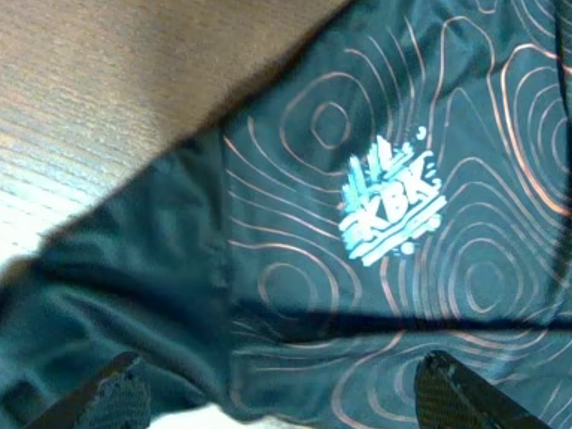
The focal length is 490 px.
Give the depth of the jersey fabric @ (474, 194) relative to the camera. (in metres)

0.298 m

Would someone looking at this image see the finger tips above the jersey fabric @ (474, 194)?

No

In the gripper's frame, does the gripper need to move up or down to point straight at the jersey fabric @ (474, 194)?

Down

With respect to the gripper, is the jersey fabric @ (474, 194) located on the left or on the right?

Right

